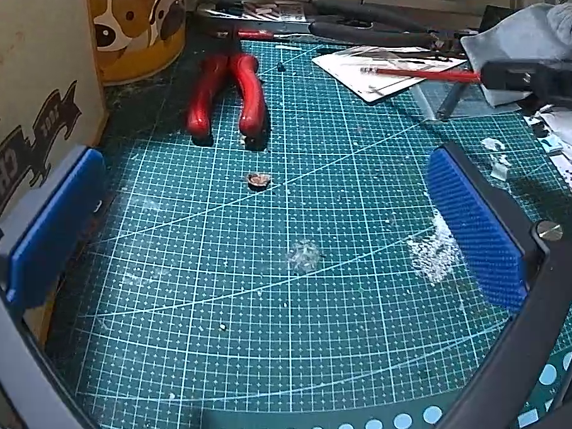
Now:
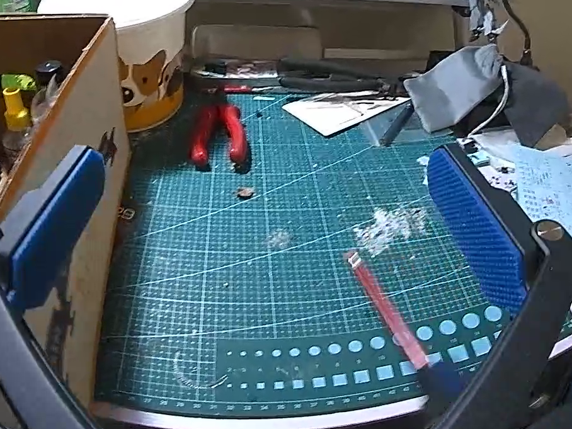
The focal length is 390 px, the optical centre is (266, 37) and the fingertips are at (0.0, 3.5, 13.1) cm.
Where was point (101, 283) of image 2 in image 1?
[49, 313]
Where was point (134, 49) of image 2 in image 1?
out of view
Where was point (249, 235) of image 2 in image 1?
[262, 247]
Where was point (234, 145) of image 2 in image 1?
[246, 110]
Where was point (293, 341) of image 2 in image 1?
[316, 417]
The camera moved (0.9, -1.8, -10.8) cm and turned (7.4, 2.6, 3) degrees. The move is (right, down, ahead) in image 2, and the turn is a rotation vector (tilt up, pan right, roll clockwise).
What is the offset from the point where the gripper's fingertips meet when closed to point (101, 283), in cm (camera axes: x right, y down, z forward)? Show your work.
Same point in image 1: (49, 313)
Lens distortion: too large to triangulate
Depth by eye ≈ 21.2 cm
Right of the camera ≈ -11.4 cm
Down from the camera ≈ 17.0 cm
Offset = (right, down, depth) − fingertips = (-11.4, 17.0, 21.2) − (0.0, 3.5, 13.1) = (-11.4, 13.5, 8.1) cm
Between the fingers? no
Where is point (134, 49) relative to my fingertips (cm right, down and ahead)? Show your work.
Same point in image 1: out of view, so can't triangulate
Depth by eye ≈ 35.5 cm
Right of the camera ≈ -12.5 cm
Down from the camera ≈ 1.1 cm
Offset = (right, down, depth) − fingertips = (-12.5, 1.1, 35.5) − (0.0, 3.5, 13.1) = (-12.5, -2.4, 22.4) cm
Between the fingers? no
